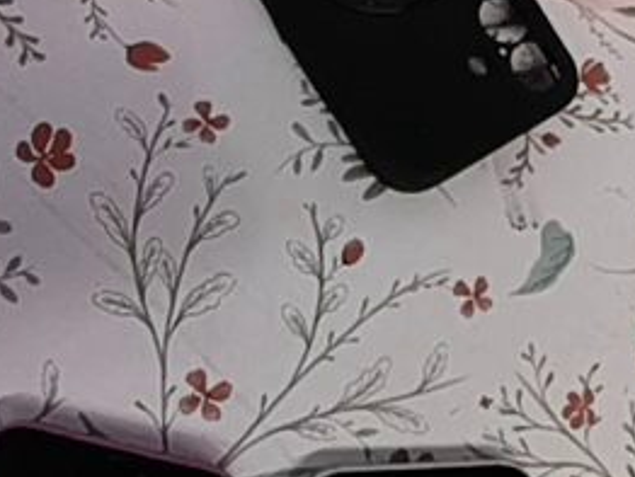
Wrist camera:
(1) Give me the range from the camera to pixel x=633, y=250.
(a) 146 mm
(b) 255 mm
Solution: b
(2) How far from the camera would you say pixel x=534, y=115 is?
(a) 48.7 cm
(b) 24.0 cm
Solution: b
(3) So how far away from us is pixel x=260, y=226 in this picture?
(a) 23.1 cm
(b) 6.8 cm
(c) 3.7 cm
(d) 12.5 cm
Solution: a
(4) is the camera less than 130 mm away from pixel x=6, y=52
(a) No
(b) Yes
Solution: a
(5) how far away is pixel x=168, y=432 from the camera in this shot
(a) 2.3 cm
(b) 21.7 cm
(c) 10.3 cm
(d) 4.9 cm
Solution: b
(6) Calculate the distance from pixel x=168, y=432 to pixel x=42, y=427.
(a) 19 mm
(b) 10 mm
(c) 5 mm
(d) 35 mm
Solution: d
